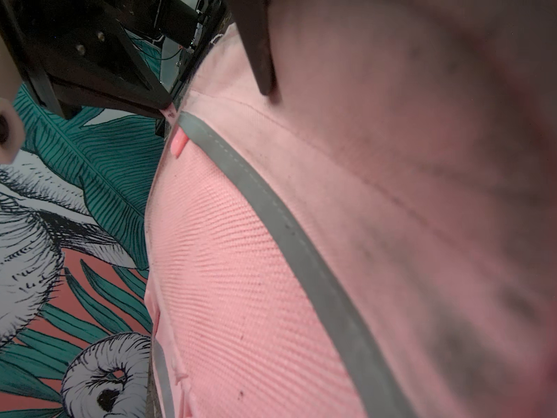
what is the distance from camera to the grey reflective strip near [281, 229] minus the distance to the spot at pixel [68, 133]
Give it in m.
-0.485 m.

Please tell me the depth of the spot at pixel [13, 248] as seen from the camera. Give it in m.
0.457 m.

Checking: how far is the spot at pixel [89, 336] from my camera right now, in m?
0.500 m.

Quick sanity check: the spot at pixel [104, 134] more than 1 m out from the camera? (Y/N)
N.

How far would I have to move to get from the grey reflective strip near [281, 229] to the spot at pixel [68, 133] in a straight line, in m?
0.710 m.

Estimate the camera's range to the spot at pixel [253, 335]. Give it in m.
0.070 m.

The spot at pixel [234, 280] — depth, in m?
0.081 m.

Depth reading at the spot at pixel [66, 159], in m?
0.542 m.

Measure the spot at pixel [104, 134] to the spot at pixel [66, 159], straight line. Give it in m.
0.101 m.

